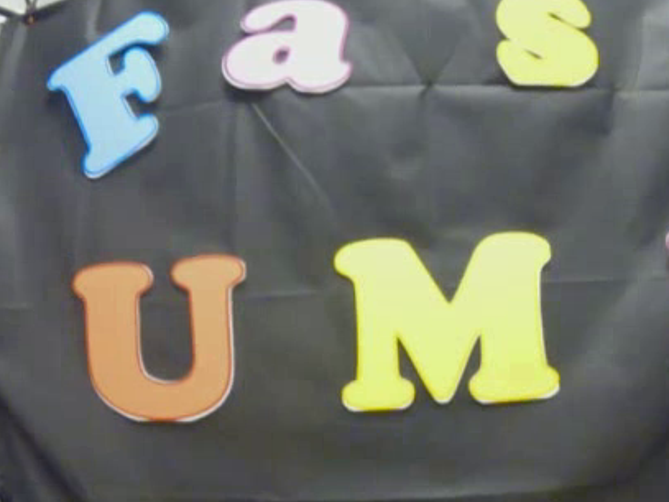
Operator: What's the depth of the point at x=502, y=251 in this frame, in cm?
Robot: 84.9 cm
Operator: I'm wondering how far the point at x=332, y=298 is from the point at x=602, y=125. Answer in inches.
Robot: 23.6 in
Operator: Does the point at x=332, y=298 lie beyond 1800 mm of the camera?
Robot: nope
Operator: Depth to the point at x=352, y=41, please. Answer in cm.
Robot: 95.0 cm
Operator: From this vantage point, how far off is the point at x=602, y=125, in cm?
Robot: 87.4 cm
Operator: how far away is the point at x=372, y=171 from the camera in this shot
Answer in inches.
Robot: 35.2 in
